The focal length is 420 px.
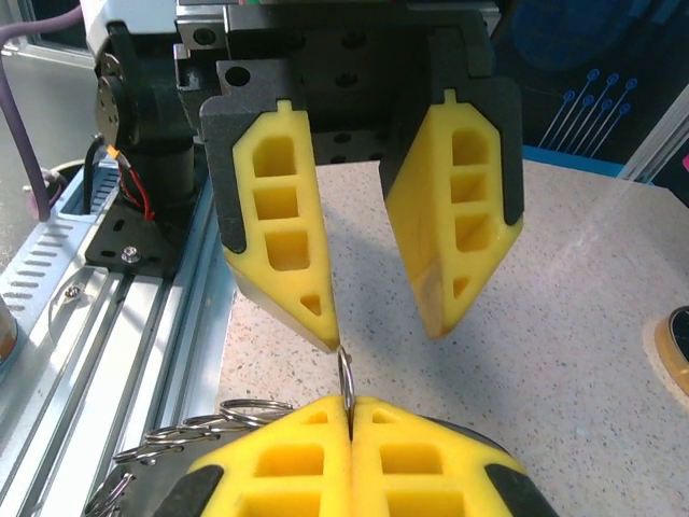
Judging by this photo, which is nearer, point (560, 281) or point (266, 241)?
point (266, 241)

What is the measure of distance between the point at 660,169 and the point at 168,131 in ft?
2.76

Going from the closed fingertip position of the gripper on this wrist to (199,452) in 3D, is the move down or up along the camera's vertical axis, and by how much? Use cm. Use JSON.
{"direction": "down", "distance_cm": 8.0}

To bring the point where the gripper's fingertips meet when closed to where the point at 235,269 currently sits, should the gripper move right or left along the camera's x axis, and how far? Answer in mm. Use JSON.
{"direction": "left", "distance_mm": 28}

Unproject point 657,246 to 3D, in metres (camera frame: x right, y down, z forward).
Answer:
(0.433, -0.023, 0.580)

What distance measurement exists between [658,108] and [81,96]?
89.0cm

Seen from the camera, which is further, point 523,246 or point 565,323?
point 523,246

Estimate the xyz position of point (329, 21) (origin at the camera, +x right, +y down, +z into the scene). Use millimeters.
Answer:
(-4, -64, 112)

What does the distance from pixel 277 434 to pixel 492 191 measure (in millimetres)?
83

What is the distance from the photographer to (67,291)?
309mm

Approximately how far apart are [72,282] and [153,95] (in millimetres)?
153

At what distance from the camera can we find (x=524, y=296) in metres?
0.43

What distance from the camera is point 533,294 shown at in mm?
440

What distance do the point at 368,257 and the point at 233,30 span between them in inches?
12.63

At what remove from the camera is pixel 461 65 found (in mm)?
114

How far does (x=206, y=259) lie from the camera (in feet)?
1.24

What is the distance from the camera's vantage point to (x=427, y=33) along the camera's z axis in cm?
11.6

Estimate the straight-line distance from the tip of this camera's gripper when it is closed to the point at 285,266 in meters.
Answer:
0.04

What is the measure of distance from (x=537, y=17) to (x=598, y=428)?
56.2 centimetres

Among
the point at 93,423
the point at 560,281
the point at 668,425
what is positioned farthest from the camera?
the point at 560,281

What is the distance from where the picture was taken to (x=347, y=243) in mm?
428

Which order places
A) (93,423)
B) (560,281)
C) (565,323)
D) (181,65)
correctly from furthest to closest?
(560,281) → (565,323) → (93,423) → (181,65)

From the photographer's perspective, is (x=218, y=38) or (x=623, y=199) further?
(x=623, y=199)

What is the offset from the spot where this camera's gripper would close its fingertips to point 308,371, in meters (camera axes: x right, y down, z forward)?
(-0.029, 0.046, 0.220)

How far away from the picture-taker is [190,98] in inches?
5.03

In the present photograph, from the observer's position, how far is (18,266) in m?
0.32

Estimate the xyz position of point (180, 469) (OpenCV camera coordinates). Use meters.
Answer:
(-0.097, 0.121, 0.245)
